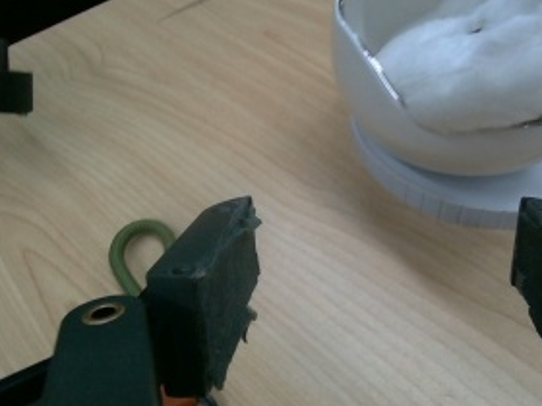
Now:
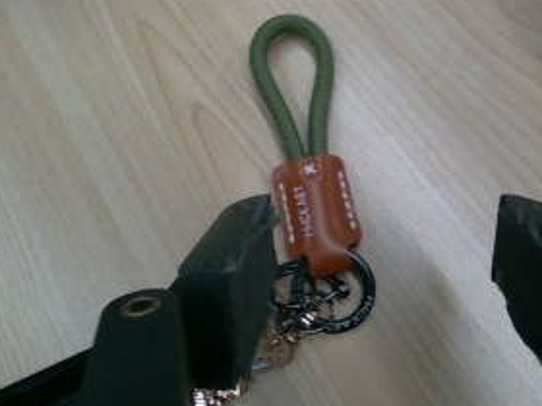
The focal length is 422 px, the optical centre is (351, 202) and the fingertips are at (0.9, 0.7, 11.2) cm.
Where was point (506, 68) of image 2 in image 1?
[306, 220]
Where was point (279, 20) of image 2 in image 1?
[135, 224]
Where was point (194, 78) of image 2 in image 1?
[69, 283]
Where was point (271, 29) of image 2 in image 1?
[129, 231]
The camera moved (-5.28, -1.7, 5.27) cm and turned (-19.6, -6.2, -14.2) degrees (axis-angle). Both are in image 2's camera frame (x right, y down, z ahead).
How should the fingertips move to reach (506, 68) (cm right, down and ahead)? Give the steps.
In image 1: (306, 220)
Lens distortion: small
Without the rotation = (306, 220) rotated by (19.6, 6.2, 14.2) degrees = (366, 67)
Disparity in x = 366 − 506 = -140 px
Pixels from centre = 366 − 351 = 15 px
Depth = (focal length × move right − pixels from centre × move ahead) / disparity = (422 × (-5.28) − 15 × 5.27) / (-140) = (-2228.16 − 79.05) / (-140) = -2307.21 / (-140) = 16.5 cm
Right of the camera = (x − centre x) × depth / focal length = (506 − 351) × 16.5 / 422 = 6.1 cm
Down from the camera = (y − centre y) × depth / focal length = (68 − 202) × 16.5 / 422 = -5.2 cm
Offset = (right, down, depth) − fingertips = (6.1, -5.2, 16.5) − (0.9, 0.7, 11.2) = (5.2, -5.9, 5.3) cm
Between the fingers? no
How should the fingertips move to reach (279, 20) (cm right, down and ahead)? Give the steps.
In image 1: (135, 224)
Lens distortion: small
Without the rotation = (135, 224) rotated by (19.6, 6.2, 14.2) degrees = (198, 30)
Disparity in x = 198 − 279 = -81 px
Pixels from centre = 198 − 351 = -153 px
Depth = (focal length × move right − pixels from centre × move ahead) / disparity = (422 × (-5.28) − (-153) × 5.27) / (-81) = (-2228.16 − (-806.31)) / (-81) = -1421.85 / (-81) = 17.6 cm
Right of the camera = (x − centre x) × depth / focal length = (279 − 351) × 17.6 / 422 = -3.0 cm
Down from the camera = (y − centre y) × depth / focal length = (20 − 202) × 17.6 / 422 = -7.6 cm
Offset = (right, down, depth) − fingertips = (-3.0, -7.6, 17.6) − (0.9, 0.7, 11.2) = (-3.9, -8.3, 6.4) cm
Between the fingers? no
